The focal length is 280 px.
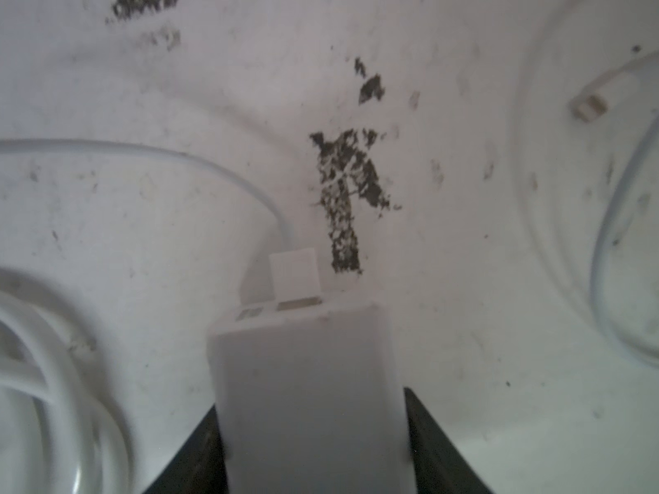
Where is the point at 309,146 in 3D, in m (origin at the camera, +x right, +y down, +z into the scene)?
(-0.007, -0.032, 0.095)

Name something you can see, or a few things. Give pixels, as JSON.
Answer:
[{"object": "charger plug", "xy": [301, 363]}, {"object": "thin white cable", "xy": [139, 147]}, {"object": "square white USB connector", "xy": [295, 274]}]

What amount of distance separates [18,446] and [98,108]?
11.5 centimetres

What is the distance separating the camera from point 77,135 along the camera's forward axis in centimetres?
9.2

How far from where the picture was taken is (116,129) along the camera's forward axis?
0.09m

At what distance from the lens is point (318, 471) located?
0.234ft

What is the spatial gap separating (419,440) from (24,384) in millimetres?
122

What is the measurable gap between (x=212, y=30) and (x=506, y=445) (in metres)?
0.17

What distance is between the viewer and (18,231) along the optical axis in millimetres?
92

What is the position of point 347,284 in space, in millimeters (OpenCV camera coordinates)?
(6, 12, 98)

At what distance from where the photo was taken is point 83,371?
0.313 feet

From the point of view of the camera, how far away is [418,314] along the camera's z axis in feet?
0.33

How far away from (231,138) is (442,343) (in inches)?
3.92

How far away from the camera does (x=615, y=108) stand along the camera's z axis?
0.10 metres

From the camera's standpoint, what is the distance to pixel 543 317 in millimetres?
101
